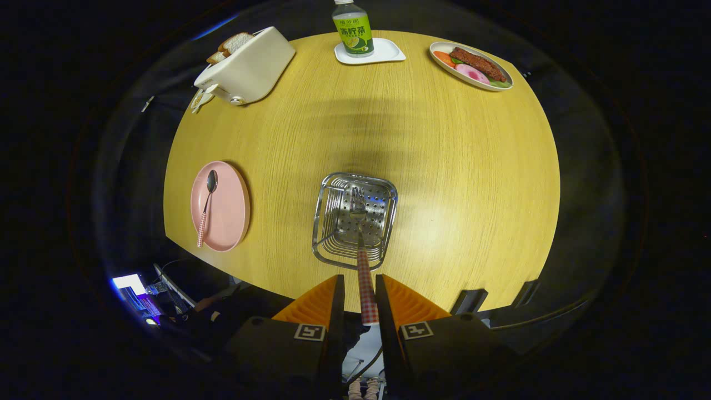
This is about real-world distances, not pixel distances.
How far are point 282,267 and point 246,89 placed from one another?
0.412 metres

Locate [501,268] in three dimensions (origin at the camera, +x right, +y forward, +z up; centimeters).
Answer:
(25.8, 23.9, -12.8)

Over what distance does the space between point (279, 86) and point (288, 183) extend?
0.890 ft

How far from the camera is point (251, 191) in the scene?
0.302 m

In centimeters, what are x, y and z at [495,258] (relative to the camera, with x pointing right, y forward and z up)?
(23.6, 24.0, -10.2)

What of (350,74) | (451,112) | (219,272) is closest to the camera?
(451,112)

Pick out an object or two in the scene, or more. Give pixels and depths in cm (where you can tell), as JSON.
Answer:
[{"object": "wire cutlery holder", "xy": [334, 250]}, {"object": "fork", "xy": [364, 277]}, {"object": "toaster", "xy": [249, 70]}, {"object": "round wooden table", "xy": [444, 166], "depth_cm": 24.8}, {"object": "pink plate", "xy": [230, 214], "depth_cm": 30.8}]

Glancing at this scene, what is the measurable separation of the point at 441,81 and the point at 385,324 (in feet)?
1.317

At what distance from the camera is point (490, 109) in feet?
0.729

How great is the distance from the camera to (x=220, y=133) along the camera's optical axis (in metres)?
0.318

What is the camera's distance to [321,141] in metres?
0.276

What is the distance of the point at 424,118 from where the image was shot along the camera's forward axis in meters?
0.247

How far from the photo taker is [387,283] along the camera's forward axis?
0.413 ft

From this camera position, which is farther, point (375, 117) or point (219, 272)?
point (219, 272)

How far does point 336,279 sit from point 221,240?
0.342m

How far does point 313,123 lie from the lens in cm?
27.7

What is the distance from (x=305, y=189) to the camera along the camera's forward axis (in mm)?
284

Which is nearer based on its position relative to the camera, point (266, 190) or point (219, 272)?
point (266, 190)
